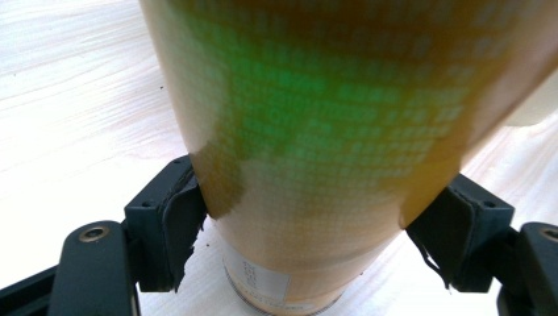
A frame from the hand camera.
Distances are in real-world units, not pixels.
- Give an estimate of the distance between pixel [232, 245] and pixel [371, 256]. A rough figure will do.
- 4 centimeters
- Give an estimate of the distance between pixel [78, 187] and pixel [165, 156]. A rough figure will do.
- 6 centimeters
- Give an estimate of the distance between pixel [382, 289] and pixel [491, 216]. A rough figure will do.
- 11 centimeters
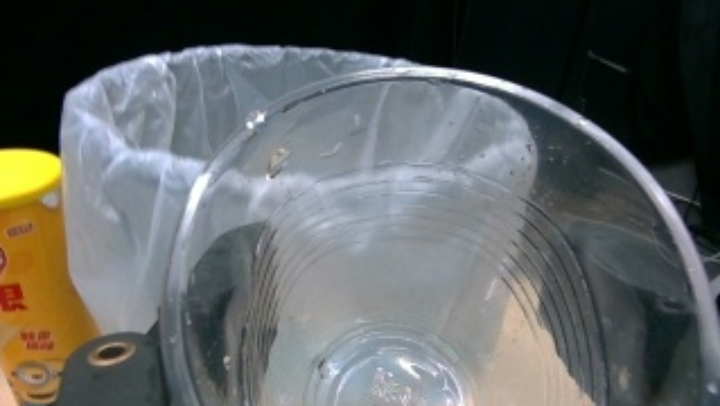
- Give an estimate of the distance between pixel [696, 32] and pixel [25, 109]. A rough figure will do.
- 215 centimeters
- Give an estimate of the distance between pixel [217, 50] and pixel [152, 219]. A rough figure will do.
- 20 centimeters
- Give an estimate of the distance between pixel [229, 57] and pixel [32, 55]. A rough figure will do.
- 62 centimeters
